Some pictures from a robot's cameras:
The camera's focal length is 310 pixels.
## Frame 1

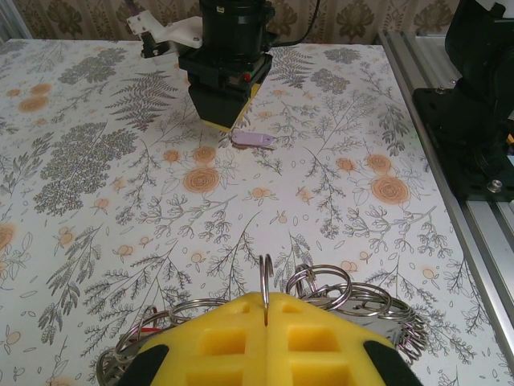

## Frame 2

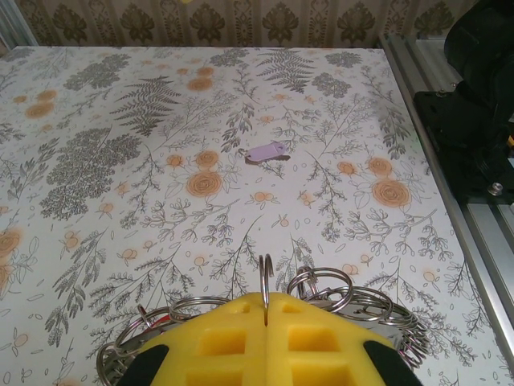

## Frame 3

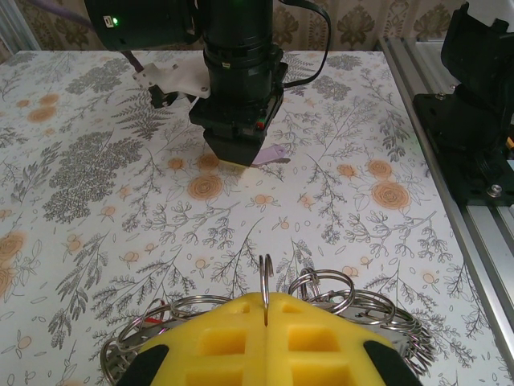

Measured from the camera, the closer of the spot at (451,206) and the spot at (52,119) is the spot at (451,206).
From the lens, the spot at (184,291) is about 10.7 inches away.
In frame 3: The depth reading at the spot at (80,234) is 12.4 inches.
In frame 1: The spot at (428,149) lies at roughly 14.6 inches from the camera.
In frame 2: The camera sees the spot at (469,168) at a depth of 13.4 inches.
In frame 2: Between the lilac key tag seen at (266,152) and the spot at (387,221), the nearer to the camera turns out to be the spot at (387,221).
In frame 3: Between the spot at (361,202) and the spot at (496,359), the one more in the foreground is the spot at (496,359).
